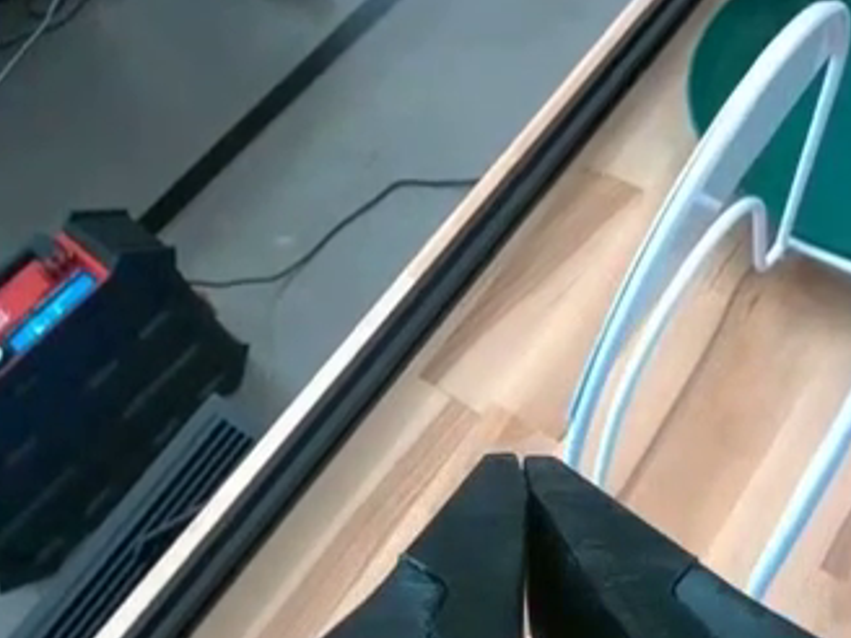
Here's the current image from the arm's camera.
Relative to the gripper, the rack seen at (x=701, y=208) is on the right.
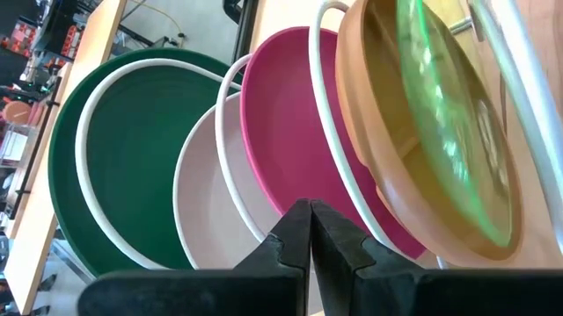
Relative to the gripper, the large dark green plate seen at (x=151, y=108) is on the left.
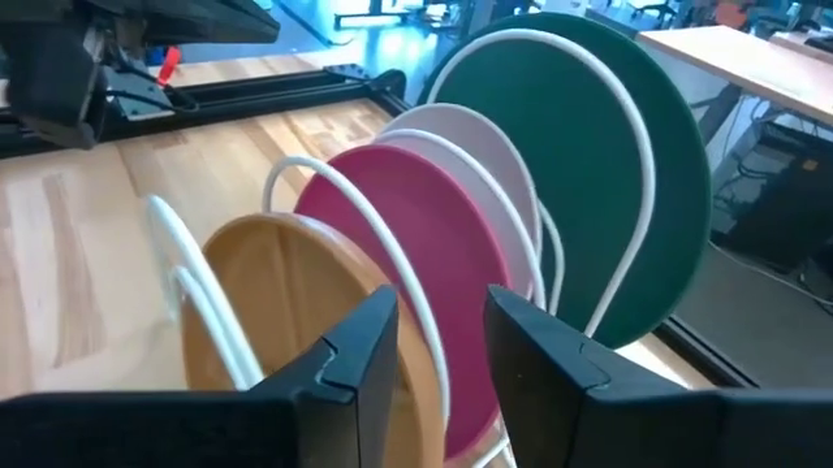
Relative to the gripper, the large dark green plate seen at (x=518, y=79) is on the right.
